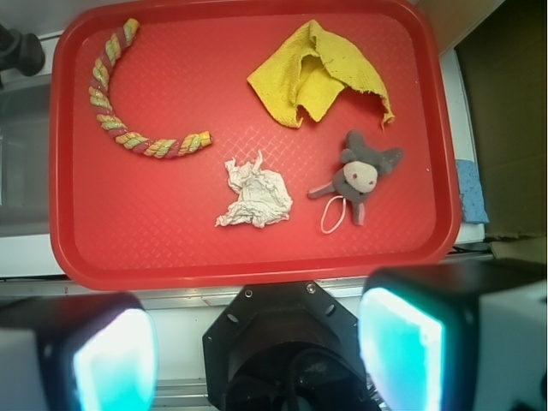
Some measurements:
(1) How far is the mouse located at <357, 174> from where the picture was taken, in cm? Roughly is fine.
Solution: 25
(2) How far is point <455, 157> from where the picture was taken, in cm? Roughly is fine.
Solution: 29
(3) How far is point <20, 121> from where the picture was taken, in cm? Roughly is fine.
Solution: 29
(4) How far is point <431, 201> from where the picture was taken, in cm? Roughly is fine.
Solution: 29
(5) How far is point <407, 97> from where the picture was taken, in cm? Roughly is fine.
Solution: 29
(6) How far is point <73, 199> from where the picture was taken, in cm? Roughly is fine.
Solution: 28
